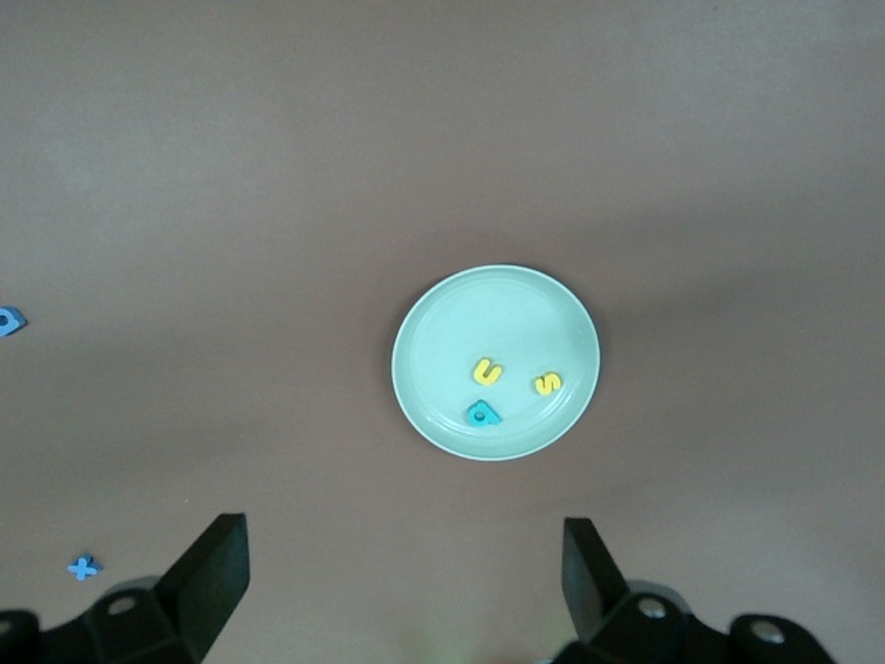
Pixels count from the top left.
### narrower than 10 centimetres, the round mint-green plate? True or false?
false

